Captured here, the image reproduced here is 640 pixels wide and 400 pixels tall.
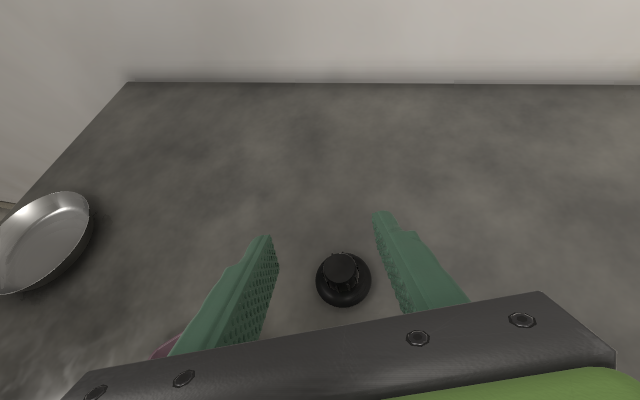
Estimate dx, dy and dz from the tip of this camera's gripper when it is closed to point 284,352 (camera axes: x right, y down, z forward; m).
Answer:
(-0.010, 0.008, -0.116)

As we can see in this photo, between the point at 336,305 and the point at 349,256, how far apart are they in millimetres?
46

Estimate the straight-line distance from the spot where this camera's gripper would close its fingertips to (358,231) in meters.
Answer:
0.141

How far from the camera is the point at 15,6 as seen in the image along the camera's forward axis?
0.509 m

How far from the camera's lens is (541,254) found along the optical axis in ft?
0.902

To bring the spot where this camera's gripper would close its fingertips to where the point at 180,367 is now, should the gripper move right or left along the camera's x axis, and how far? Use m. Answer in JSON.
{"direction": "left", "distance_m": 0.034}

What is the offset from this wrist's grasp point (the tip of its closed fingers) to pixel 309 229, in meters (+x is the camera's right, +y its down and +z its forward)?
(-0.014, 0.007, 0.148)

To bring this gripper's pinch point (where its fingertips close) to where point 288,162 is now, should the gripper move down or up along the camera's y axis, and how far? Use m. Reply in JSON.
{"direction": "up", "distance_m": 0.073}

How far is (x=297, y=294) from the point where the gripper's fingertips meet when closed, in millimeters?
130

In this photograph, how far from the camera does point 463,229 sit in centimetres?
30.1

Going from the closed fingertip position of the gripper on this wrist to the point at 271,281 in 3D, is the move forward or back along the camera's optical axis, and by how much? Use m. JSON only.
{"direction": "back", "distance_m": 0.020}

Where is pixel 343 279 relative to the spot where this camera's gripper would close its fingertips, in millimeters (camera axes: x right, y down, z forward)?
(17, 43, 79)

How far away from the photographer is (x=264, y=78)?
50.1 cm

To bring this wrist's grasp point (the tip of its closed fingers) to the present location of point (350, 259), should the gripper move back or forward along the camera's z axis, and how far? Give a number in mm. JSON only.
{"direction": "forward", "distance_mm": 88}

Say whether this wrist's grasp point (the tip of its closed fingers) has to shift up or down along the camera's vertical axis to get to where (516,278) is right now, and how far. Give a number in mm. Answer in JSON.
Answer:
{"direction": "down", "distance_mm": 43}

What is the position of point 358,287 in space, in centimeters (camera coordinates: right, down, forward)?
(3.5, 7.9, 27.8)

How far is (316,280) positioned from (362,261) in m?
0.047

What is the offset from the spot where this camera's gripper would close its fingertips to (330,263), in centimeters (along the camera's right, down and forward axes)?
(0.7, 3.1, 8.9)

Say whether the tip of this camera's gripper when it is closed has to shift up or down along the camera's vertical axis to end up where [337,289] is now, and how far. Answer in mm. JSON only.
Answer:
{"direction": "down", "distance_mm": 53}

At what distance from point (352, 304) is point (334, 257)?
4.5cm
